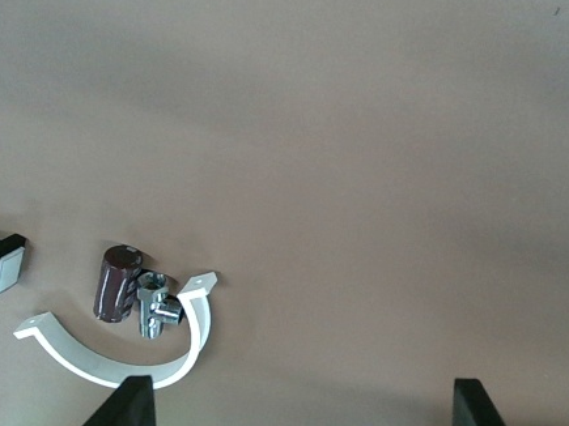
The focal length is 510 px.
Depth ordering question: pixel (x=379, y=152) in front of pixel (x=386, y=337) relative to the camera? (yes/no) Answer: Yes
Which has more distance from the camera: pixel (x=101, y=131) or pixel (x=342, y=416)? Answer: Pixel (x=342, y=416)
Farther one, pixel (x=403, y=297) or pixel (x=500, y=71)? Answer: Pixel (x=403, y=297)
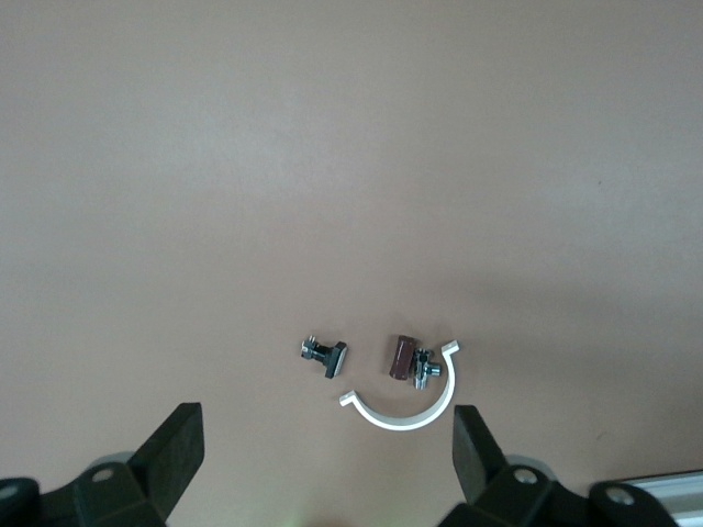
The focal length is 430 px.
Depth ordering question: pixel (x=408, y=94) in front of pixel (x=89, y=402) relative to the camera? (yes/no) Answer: Yes
